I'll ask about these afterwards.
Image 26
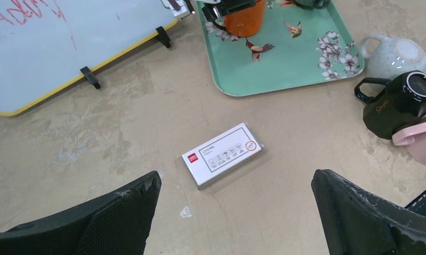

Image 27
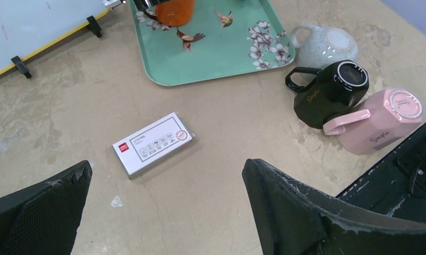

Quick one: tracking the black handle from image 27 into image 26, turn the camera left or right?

Right.

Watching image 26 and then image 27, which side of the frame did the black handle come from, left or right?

Right.

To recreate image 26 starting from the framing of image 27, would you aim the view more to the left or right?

Left.

